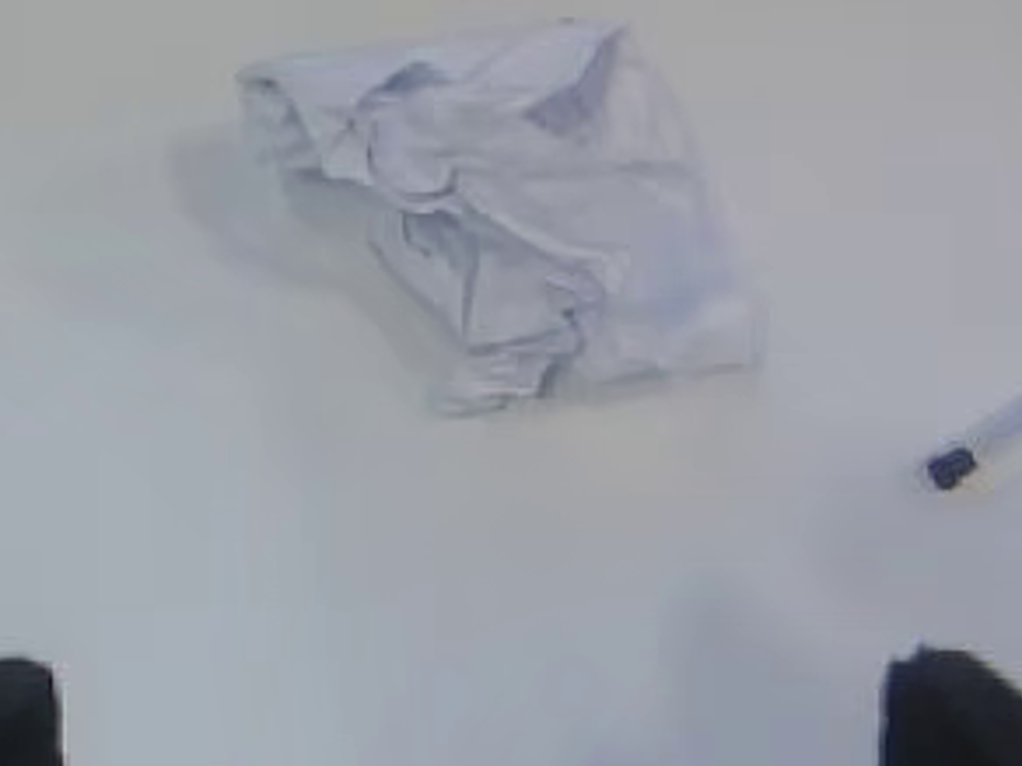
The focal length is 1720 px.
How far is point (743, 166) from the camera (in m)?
0.48
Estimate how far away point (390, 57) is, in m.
0.41
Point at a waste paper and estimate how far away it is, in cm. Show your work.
Pixel: (502, 208)
Endpoints: (467, 38), (527, 400)
Apparent size = √((527 - 467)² + (400 - 38)²) = 367 px
Actual size ≈ 9.2 cm
Depth = focal length · actual size / apparent size = 1720 · 9.2 / 367 = 43.1 cm
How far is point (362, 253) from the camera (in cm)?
46.4
